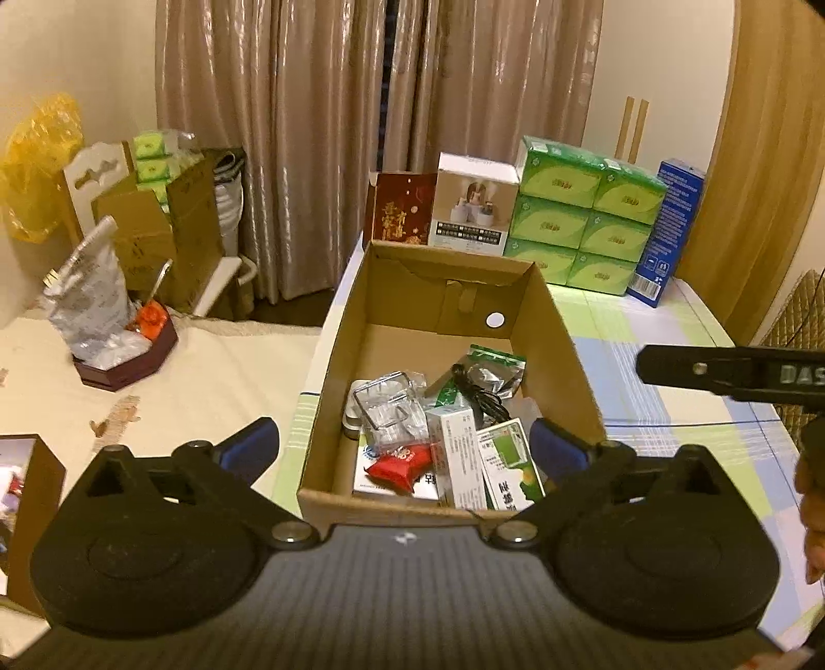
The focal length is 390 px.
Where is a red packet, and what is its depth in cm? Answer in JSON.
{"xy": [399, 464], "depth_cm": 30.6}
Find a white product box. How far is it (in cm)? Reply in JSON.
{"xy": [475, 205], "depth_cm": 60.1}
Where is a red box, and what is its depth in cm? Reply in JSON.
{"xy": [402, 211], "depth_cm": 61.3}
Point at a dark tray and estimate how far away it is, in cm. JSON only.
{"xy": [123, 361], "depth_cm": 70.4}
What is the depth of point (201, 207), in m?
1.068
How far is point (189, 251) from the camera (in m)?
0.997
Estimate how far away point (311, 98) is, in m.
1.322
